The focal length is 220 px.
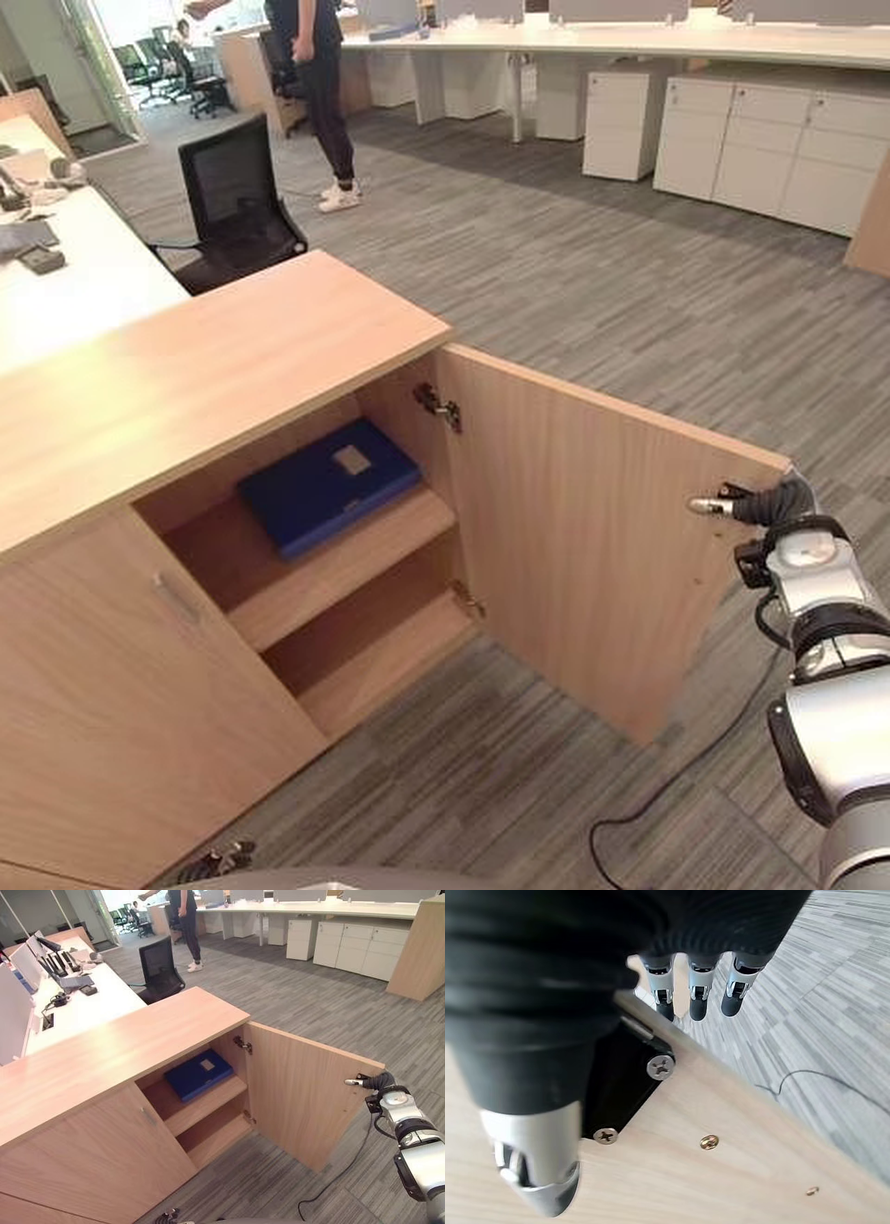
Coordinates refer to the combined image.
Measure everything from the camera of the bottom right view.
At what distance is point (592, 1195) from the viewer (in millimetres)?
125

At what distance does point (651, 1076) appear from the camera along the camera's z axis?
0.267 feet

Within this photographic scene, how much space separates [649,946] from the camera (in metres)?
0.06

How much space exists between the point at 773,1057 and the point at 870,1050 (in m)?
0.36

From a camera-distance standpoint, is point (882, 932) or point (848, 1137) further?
point (882, 932)

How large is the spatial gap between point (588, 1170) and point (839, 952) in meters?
1.42

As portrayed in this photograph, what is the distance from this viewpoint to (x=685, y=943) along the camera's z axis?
73 mm

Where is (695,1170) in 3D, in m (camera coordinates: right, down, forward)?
(0.023, 0.061, 0.129)

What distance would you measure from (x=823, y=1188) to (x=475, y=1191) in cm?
21.4

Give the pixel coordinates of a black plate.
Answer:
(622,1078)

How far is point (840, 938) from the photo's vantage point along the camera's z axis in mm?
1077

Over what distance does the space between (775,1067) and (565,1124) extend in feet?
3.63

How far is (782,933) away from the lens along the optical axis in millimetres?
78

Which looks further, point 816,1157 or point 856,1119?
point 856,1119

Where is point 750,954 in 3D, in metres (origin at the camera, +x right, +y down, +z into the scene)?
(0.041, -0.049, 0.097)

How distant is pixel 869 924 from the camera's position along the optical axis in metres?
0.98

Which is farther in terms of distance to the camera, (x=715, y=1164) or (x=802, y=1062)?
(x=802, y=1062)

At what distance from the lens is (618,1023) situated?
0.217 ft
